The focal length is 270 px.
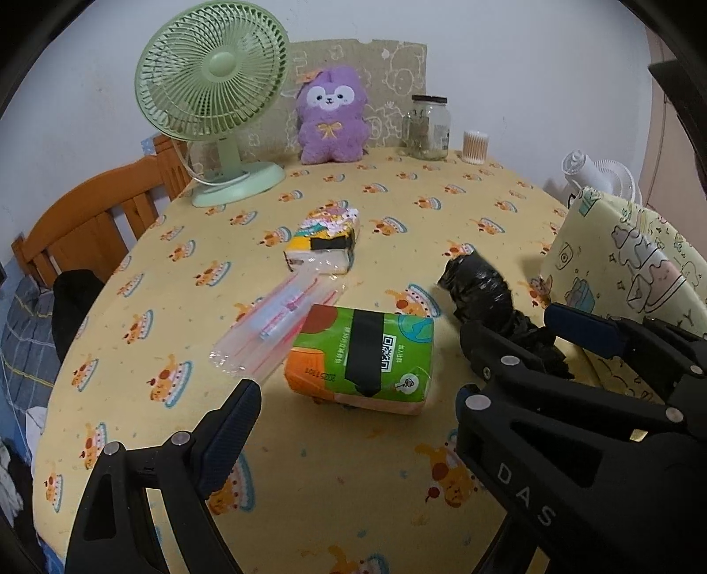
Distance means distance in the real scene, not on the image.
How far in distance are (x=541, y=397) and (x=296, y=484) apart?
0.111 meters

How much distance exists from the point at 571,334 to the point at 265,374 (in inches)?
6.87

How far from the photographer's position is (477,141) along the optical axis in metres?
0.443

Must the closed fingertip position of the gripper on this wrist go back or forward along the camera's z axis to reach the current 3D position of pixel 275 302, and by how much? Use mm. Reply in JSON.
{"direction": "forward", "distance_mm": 38}

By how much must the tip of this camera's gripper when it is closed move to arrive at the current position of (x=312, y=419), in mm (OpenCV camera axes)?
(-23, 23, 3)

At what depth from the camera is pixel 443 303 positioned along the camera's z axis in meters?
0.191

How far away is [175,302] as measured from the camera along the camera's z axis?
0.203 metres

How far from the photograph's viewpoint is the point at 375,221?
0.279 m

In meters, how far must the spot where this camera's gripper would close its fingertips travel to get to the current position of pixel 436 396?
0.047

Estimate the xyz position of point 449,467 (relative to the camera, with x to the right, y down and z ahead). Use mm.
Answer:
(45, 78, 111)

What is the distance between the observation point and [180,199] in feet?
1.331

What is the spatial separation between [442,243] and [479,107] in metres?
0.540

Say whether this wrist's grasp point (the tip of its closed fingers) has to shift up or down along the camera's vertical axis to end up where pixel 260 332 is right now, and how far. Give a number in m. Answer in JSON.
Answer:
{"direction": "up", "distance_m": 0.021}

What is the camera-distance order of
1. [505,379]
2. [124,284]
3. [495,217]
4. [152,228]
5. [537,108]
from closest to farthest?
1. [505,379]
2. [124,284]
3. [495,217]
4. [152,228]
5. [537,108]

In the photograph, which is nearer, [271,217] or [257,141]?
[271,217]

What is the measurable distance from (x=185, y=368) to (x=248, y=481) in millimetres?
91

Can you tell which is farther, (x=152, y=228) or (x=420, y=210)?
(x=152, y=228)

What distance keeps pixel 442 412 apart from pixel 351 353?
0.058 metres

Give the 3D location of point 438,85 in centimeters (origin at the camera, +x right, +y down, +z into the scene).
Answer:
(18.7, -51.0, 44.5)

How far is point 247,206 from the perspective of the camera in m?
0.336

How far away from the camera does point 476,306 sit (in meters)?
0.139

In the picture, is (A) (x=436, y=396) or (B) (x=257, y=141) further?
(B) (x=257, y=141)

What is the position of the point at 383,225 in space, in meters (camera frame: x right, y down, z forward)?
(0.028, -0.087, 0.273)

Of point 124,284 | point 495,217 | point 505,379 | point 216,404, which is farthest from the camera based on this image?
point 495,217

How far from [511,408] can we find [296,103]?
2.062 ft

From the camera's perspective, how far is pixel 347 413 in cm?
13.6

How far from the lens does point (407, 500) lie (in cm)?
10.1
